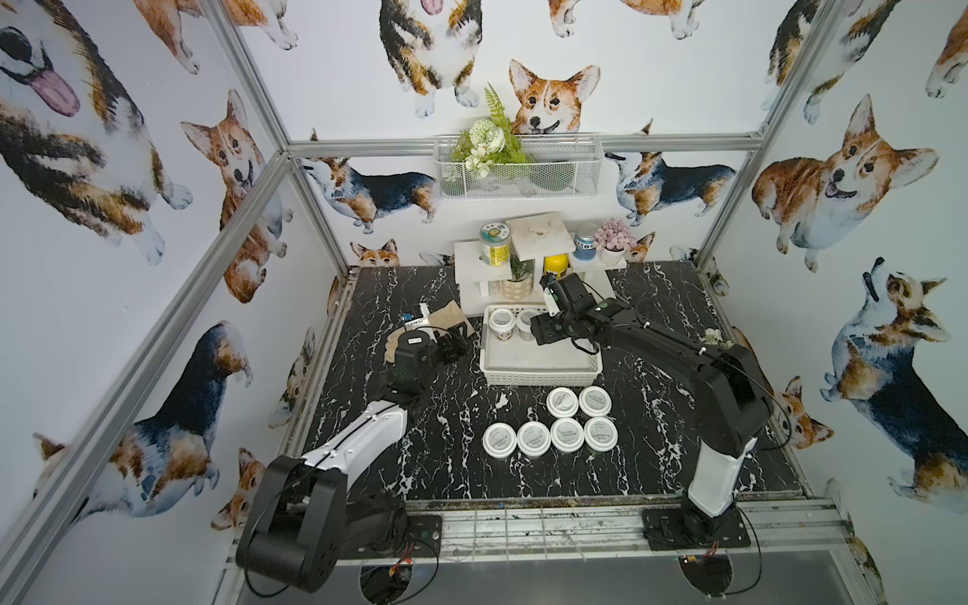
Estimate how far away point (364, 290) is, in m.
1.19
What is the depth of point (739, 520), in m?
0.76
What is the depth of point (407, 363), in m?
0.65
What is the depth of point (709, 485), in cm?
61.4
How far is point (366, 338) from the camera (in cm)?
106.8
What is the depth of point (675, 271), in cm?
123.5
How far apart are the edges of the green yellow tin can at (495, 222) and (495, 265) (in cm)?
11.4
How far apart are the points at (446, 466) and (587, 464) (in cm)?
31.5
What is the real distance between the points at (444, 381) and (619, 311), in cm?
52.1
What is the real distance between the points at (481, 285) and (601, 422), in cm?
50.3
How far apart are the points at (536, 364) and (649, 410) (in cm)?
30.0
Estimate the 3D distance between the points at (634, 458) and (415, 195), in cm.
88.3
